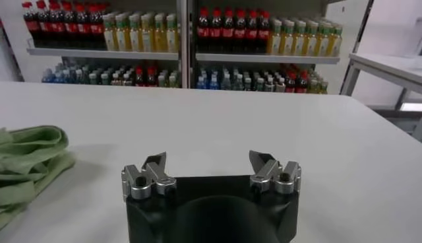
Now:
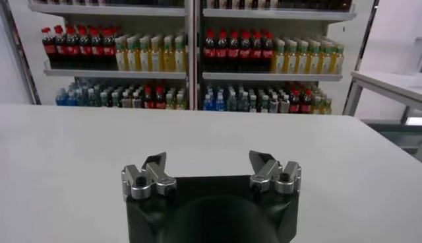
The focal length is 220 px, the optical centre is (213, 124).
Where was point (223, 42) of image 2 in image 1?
[217, 21]
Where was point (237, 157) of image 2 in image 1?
[226, 135]
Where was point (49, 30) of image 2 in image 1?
[30, 4]
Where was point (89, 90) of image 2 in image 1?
[77, 71]
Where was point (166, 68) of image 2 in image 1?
[158, 48]
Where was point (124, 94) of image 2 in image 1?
[114, 75]
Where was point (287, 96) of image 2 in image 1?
[283, 79]
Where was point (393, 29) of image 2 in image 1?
[393, 11]
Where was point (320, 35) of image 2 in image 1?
[319, 15]
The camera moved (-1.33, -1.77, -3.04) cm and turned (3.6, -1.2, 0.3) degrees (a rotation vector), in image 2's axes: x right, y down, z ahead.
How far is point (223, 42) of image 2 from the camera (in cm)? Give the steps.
Same point in image 1: (217, 21)
Lens distortion: small
With the camera's turn undone = (217, 21) rotated by (-3.6, 1.2, -0.3) degrees = (221, 37)
Parallax in y = 37 − 42 = -5 px, too small to triangulate
Estimated depth ≈ 132.1 cm
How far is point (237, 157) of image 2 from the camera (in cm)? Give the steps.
Same point in image 1: (226, 135)
Lens distortion: small
With the camera's turn undone = (226, 135) rotated by (-3.6, 1.2, -0.3) degrees = (231, 149)
Parallax in y = 149 − 157 = -8 px, too small to triangulate
Estimated depth ≈ 41.1 cm
